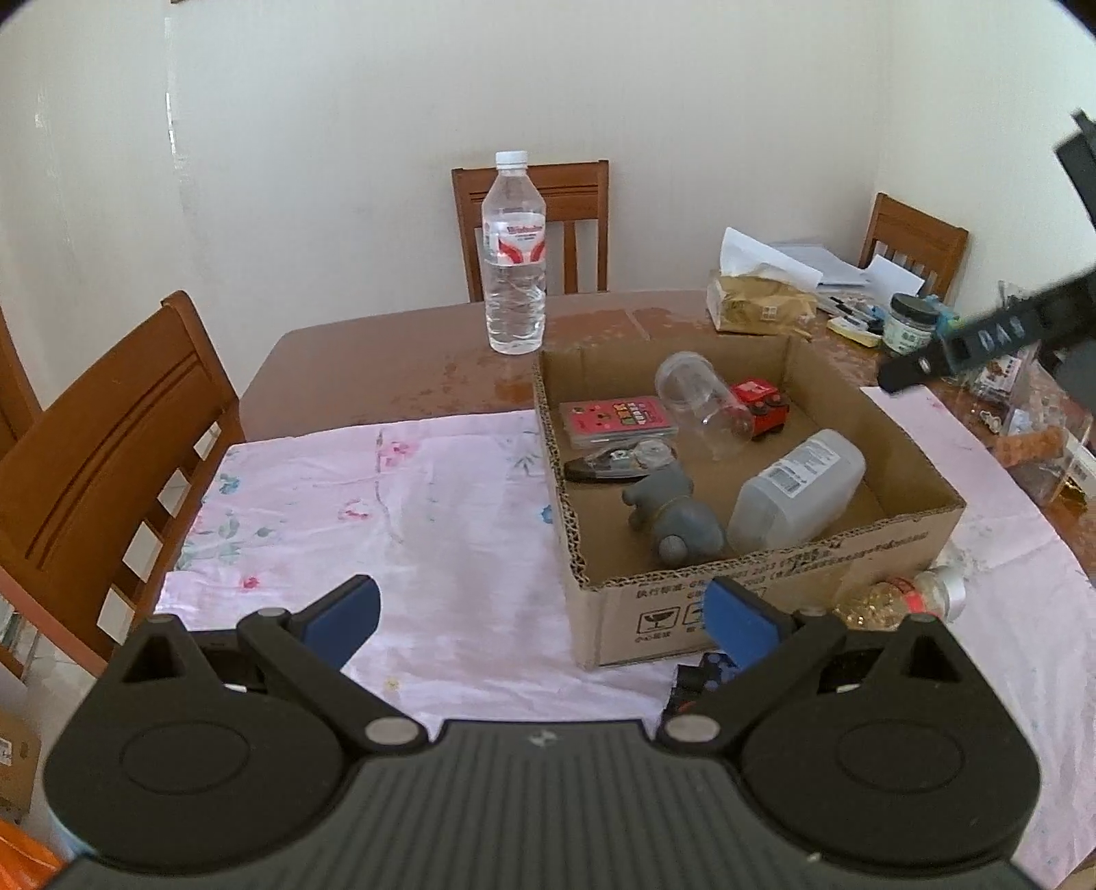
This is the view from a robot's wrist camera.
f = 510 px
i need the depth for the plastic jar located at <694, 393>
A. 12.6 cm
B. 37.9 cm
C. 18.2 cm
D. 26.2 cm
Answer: B
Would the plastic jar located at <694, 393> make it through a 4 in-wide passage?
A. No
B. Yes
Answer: B
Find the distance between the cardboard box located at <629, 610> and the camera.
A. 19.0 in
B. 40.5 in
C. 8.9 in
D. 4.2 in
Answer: C
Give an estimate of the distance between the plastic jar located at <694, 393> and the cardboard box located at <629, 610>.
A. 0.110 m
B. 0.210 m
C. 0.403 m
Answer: B
